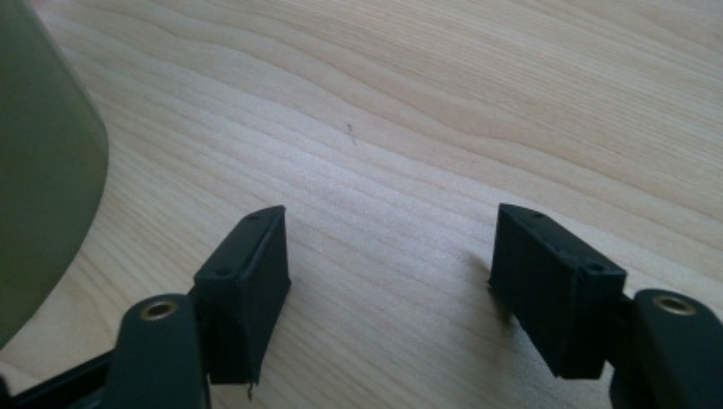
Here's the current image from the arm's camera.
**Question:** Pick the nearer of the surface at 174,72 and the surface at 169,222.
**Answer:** the surface at 169,222

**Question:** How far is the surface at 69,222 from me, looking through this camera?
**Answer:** 10.6 centimeters

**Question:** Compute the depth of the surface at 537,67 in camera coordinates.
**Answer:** 15.3 centimeters

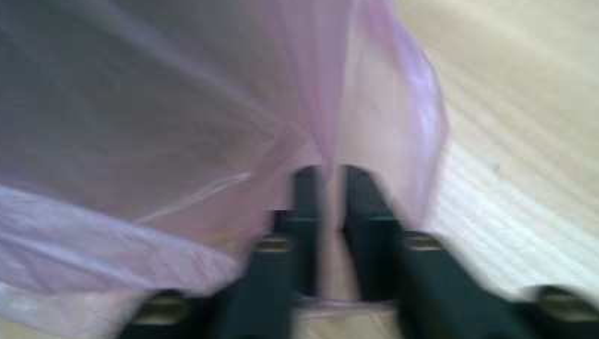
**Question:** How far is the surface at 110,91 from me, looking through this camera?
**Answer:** 18.6 centimeters

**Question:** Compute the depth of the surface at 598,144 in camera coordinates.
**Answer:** 15.5 centimeters

